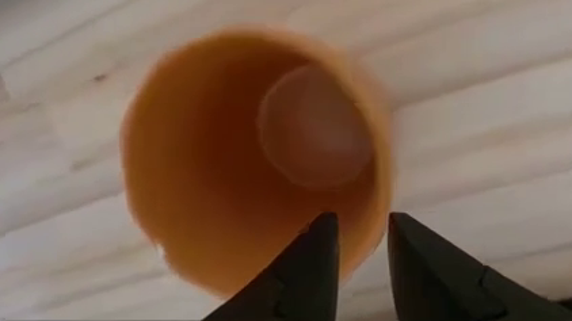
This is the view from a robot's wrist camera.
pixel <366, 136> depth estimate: 8.5 in
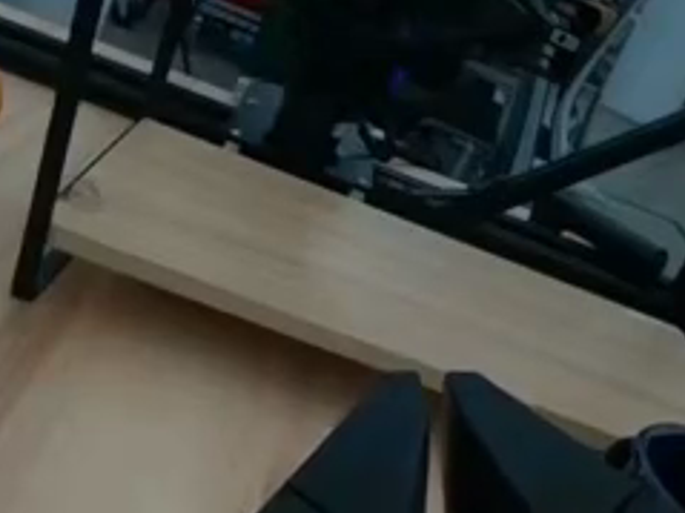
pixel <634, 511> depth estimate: 2.8 in
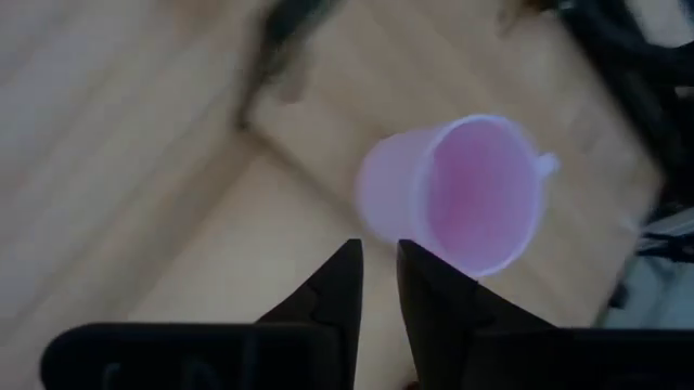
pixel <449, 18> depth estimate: 10.9 in
